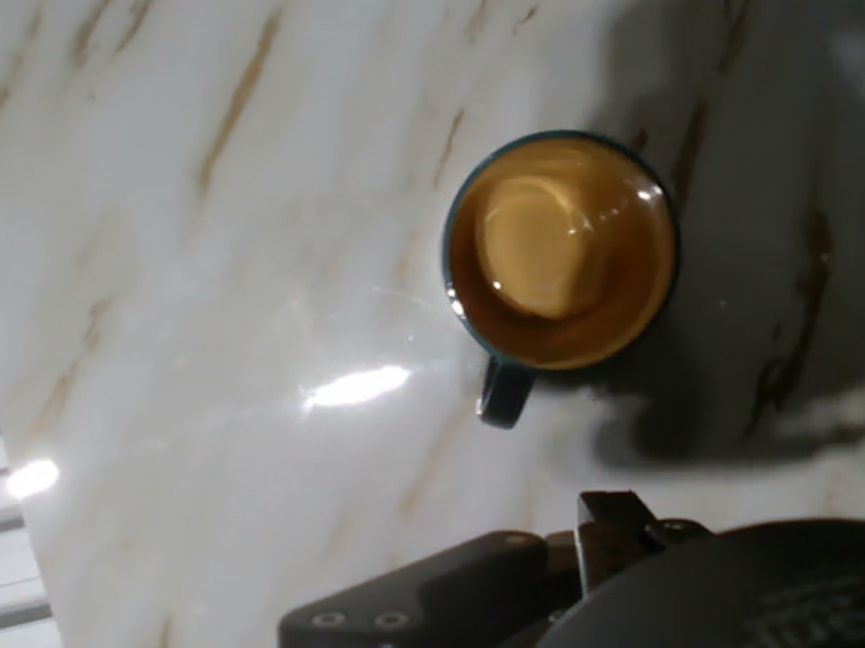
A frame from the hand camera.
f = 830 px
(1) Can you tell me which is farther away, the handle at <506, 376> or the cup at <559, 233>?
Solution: The cup is the farther one.
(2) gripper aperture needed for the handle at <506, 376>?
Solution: Best guess: 0.6 inches.
